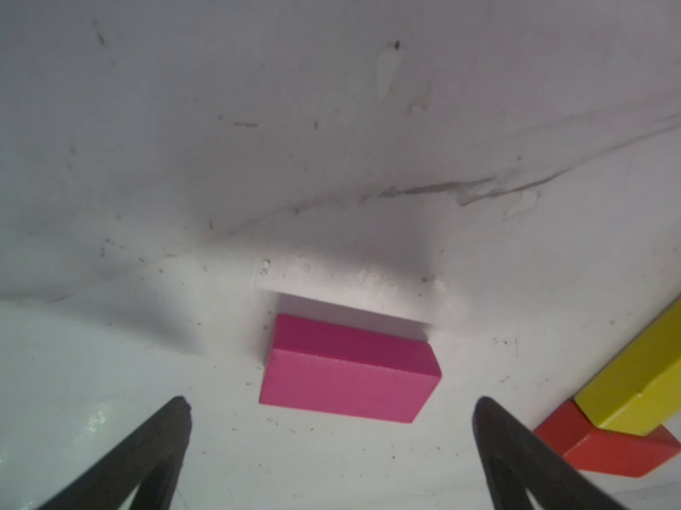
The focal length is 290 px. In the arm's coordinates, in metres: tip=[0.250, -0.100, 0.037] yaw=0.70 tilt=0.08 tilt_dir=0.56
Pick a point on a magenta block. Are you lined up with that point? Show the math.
Magenta block: at (345, 375)
Where the gripper would land: (334, 395)
Error right in the image ≈ 0.004 m
Error up in the image ≈ 0.009 m
Image right, in the arm's axes = (cos(yaw), sin(yaw)) = (cos(0.70), sin(0.70)) = (0.765, 0.644)
Image up, in the arm's axes = (-sin(yaw), cos(yaw)) = (-0.644, 0.765)
Move = error right × image right + error up × image up = 0.004 × (0.765, 0.644) + 0.009 × (-0.644, 0.765) = (-0.003, 0.009) m
Goal = tip + move = (0.250, -0.100) + (-0.003, 0.009) = (0.247, -0.091) m
Distance to move = √((-0.003)² + 0.009²) = 0.009 m
Lined up (within 0.02 m)? 0.009 < 0.02, so yes
